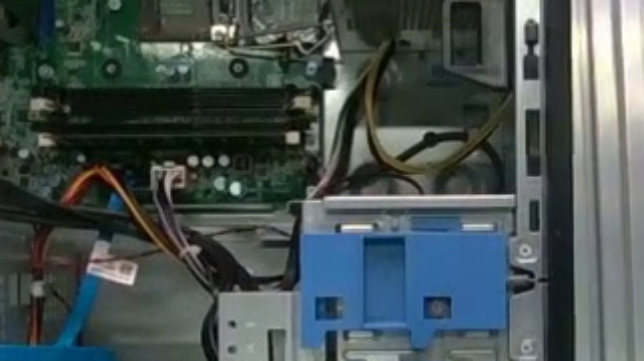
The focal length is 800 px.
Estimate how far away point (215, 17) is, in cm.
46.8
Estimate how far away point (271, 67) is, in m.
0.468
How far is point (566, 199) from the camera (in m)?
0.314
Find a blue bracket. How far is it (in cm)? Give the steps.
Position in the image: (430, 279)
Edges: (301, 282), (506, 282)
Size in pixels = 506 - 301 = 205 px
Actual size ≈ 8.0 cm
Distance from the camera = focal length × actual size / size in pixels = 800 × 8.0 / 205 = 31.2 cm
